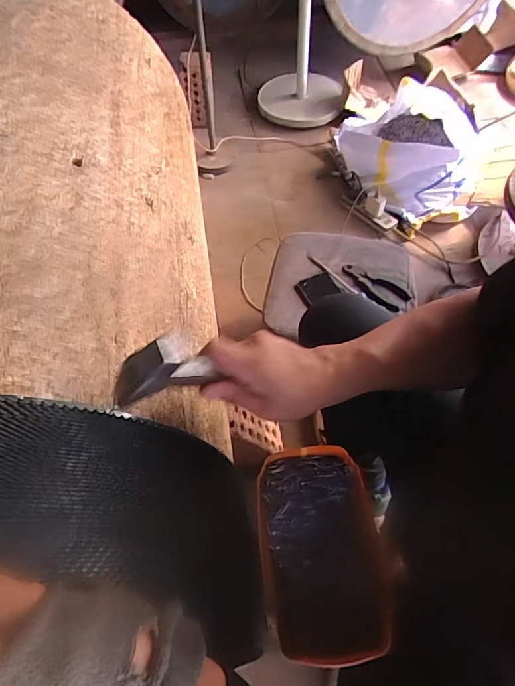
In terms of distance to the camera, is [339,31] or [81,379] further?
[339,31]

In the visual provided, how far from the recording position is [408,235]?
1232mm

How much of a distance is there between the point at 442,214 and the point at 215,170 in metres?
0.699

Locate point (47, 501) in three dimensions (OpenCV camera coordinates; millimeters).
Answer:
(-143, 108, 300)

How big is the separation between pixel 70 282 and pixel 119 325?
0.059m

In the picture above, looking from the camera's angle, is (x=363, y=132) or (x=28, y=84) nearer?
(x=28, y=84)

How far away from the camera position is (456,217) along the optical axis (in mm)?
1238

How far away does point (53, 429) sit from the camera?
12.80 inches

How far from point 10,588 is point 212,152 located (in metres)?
1.404

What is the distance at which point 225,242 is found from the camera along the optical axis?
4.126ft

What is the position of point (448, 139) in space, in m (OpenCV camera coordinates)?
(0.571, -0.607, 1.313)

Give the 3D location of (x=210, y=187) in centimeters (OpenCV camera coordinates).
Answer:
(-14.6, -48.6, 137.4)

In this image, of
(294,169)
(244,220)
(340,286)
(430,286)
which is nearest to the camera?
(340,286)

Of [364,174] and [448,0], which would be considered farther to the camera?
[448,0]

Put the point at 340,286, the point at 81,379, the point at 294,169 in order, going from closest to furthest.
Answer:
the point at 81,379
the point at 340,286
the point at 294,169

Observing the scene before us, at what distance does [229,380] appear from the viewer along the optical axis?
1.269ft

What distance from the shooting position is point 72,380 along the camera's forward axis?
14.17 inches

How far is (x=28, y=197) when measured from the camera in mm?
429

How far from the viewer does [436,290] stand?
3.711 feet

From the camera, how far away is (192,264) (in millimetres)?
595

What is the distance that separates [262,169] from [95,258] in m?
1.105

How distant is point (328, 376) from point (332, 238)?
2.045ft

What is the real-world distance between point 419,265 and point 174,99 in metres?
0.748
